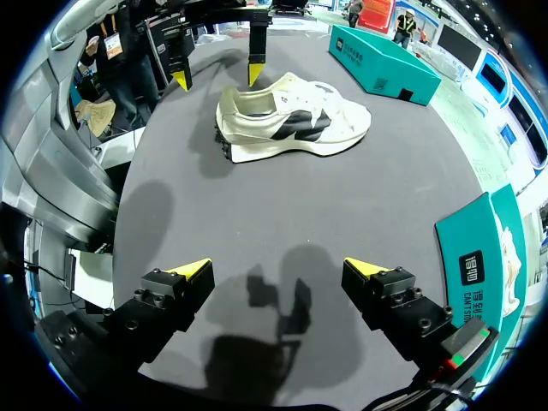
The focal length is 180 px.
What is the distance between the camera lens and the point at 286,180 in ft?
0.95

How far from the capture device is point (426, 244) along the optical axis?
0.781 feet

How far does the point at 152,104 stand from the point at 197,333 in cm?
150.2

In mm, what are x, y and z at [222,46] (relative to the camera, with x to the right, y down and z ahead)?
(-262, -708, 607)

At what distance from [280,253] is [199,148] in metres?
0.24

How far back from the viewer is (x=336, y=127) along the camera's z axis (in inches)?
10.97

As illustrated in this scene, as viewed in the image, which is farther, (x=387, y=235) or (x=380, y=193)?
(x=380, y=193)

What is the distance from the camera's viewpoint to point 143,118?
1.00 metres

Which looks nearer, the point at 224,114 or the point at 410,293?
the point at 410,293

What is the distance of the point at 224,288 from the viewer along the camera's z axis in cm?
21.7

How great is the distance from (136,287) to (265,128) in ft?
1.08

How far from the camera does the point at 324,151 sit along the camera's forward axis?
0.30m

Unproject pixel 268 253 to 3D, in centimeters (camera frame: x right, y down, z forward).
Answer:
(-1.3, 7.7, 23.9)

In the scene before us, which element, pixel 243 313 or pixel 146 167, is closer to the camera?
pixel 243 313

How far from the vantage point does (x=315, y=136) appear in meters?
0.28

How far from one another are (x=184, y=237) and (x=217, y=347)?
0.17 m

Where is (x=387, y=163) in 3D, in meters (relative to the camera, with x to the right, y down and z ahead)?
(0.218, -0.068, 0.311)

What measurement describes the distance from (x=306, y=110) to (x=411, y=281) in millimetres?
245

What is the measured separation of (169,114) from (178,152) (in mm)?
160

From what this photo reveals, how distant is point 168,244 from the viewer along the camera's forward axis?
23.9 cm

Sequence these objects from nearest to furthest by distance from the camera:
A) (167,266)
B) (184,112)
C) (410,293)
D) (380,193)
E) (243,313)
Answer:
1. (410,293)
2. (243,313)
3. (167,266)
4. (380,193)
5. (184,112)

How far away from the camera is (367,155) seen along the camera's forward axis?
317mm

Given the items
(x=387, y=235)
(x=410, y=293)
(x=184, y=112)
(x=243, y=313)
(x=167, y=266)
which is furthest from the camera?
(x=184, y=112)
